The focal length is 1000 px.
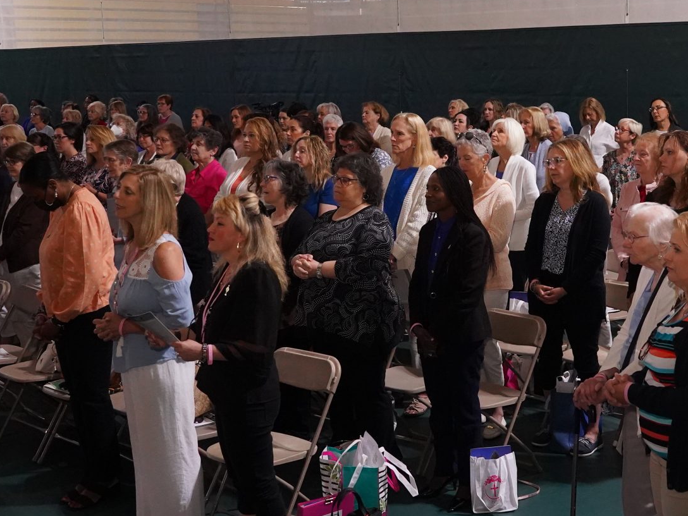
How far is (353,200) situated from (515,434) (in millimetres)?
1730

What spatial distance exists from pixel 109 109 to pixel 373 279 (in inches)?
490

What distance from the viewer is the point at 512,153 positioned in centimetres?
685

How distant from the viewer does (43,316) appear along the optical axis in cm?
520

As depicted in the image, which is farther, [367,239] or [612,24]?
[612,24]

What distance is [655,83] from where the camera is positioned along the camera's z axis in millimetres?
10256

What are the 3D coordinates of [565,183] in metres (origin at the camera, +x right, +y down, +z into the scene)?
(1.21, -0.41, 5.38)

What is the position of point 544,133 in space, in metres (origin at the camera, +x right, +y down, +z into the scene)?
(1.74, -1.08, 8.57)

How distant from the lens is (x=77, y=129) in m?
10.8

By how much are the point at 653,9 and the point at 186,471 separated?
7802 millimetres

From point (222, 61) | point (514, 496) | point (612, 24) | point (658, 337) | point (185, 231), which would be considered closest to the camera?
point (658, 337)

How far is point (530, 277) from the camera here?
5535mm

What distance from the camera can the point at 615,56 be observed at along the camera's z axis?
34.9 feet

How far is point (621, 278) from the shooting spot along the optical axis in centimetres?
658

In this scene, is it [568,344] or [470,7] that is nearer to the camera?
[568,344]

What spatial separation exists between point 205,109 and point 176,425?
11919 millimetres

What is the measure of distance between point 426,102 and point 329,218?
814 centimetres

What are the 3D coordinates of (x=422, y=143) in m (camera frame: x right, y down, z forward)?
(0.49, -0.72, 6.26)

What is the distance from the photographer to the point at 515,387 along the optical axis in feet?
17.7

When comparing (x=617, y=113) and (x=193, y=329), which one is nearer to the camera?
(x=193, y=329)

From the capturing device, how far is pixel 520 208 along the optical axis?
660cm

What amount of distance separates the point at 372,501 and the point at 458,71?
8.76 metres

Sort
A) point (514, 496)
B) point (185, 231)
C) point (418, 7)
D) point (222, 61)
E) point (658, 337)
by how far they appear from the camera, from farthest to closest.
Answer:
point (222, 61), point (418, 7), point (185, 231), point (514, 496), point (658, 337)
